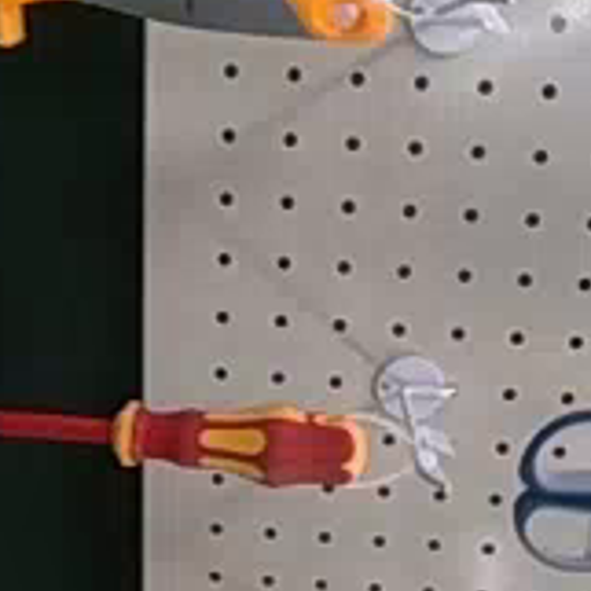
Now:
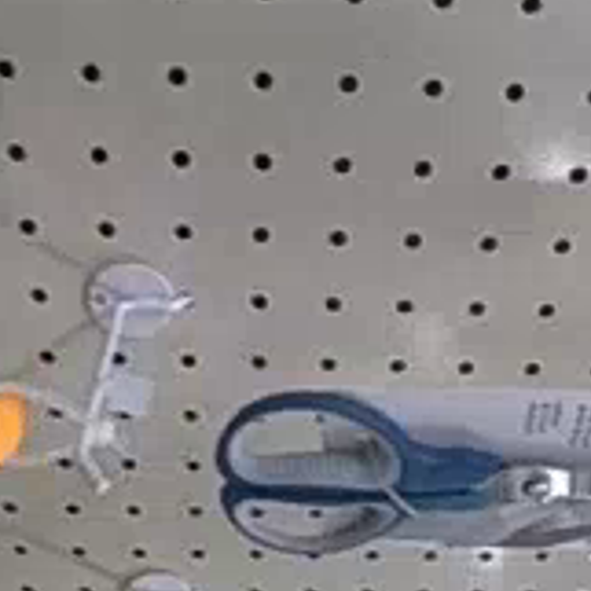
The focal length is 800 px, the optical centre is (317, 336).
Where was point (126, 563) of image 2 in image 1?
out of view
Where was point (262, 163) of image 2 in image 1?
[523, 282]
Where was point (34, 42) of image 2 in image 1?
[374, 189]
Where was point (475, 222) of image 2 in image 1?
out of view
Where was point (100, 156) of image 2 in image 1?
[405, 271]
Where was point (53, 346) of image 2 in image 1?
hidden
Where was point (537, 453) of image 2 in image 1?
out of view
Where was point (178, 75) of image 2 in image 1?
[469, 215]
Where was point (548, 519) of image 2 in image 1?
out of view
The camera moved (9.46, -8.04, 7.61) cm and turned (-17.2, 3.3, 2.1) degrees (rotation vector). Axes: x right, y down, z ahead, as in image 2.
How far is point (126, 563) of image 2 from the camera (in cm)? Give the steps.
Same point in image 1: out of view, so can't triangulate
Estimated depth ≈ 39.7 cm
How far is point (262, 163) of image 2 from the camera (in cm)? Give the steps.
Same point in image 1: (523, 282)
Lens distortion: small
Corrected for the turn = (523, 282) rotated by (17.2, -3.3, -2.1) degrees = (480, 23)
Parallax in x = 480 - 262 = 218 px
Pixels from centre = 480 - 317 = 163 px
Depth = (focal length × move right - pixels from centre × move ahead) / parallax = (800 × 9.46 - 163 × 7.61) / 218 = (7568 - 1240.43) / 218 = 6327.57 / 218 = 29.0 cm
